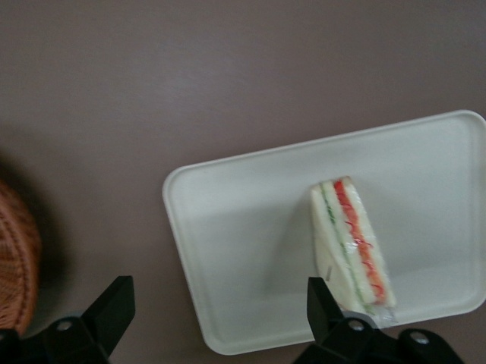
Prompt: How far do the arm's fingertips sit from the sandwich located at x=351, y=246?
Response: About 0.180m.

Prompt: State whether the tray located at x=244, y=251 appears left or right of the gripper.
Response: Right.

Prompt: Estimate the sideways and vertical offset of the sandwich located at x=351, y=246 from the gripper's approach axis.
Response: 0.120m right and 0.031m down.

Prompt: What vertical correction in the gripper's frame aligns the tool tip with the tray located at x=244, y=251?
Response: 0.064m down.

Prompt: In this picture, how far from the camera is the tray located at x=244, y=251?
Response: About 0.372m.

